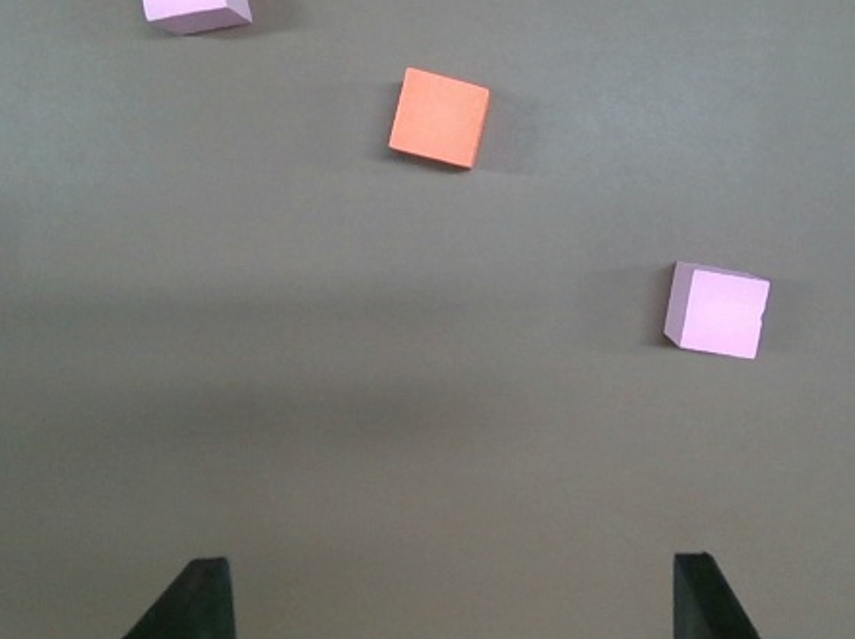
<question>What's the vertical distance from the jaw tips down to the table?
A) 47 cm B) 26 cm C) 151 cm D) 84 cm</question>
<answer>A</answer>
